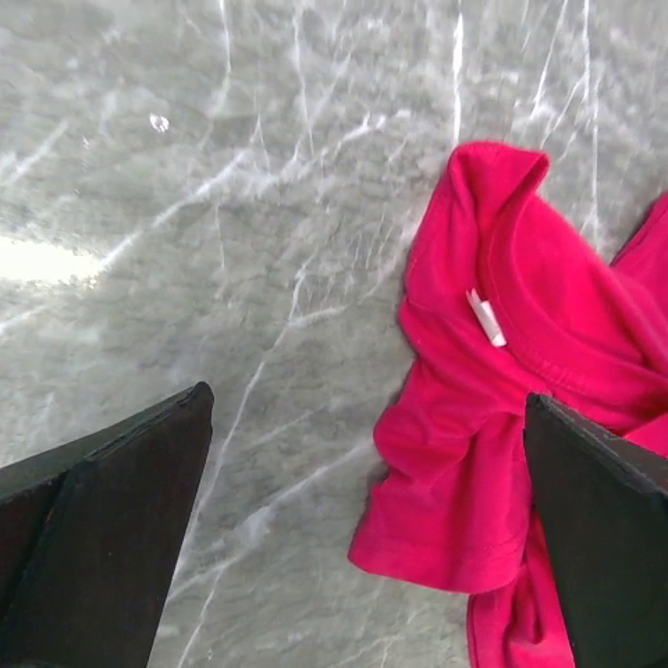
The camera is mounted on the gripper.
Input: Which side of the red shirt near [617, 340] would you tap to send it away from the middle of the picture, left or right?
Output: Left
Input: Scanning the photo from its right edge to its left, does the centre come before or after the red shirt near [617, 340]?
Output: After
